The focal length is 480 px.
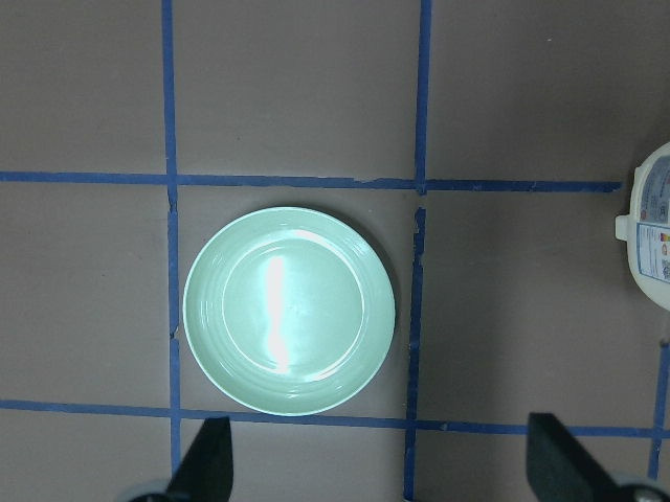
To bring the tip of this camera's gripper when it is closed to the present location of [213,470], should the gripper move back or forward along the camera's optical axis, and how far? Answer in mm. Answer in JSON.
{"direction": "back", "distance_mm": 32}

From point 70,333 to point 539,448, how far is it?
0.497 m

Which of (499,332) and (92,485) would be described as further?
(92,485)

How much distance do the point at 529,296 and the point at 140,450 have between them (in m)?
0.433

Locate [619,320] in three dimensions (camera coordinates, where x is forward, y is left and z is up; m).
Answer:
(0.471, -0.272, -0.069)

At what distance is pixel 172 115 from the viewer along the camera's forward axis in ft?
1.537

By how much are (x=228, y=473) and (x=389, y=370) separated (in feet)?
1.175

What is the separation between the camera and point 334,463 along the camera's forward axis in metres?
0.505

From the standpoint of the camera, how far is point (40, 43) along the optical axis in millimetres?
466

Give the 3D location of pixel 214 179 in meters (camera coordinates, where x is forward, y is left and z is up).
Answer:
(0.474, 0.123, 0.069)

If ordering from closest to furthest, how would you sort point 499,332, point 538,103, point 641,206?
1. point 641,206
2. point 538,103
3. point 499,332

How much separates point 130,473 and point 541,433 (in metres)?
0.512

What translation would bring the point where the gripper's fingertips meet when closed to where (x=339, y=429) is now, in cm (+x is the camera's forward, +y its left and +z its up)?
(33.9, 1.2, -12.7)

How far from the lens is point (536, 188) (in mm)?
459

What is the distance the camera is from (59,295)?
1.636 ft

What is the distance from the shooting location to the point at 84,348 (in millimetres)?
504

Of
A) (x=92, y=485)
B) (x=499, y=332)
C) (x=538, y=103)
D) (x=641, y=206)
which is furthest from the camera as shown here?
(x=92, y=485)

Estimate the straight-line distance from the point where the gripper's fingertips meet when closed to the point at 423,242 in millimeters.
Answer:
325

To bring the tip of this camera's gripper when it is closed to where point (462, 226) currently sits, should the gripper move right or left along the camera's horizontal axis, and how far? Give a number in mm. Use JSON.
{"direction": "right", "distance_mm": 106}

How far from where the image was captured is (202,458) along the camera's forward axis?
0.406 ft

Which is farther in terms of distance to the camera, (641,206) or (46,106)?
(46,106)

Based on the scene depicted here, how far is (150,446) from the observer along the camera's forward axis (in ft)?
1.687

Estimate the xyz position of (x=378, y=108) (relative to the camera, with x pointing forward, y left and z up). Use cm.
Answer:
(45.7, -3.7, 13.4)

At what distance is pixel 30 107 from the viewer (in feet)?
1.558

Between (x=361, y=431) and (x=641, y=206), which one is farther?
(x=361, y=431)

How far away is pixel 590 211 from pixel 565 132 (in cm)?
7.9

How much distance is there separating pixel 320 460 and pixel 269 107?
1.188 ft
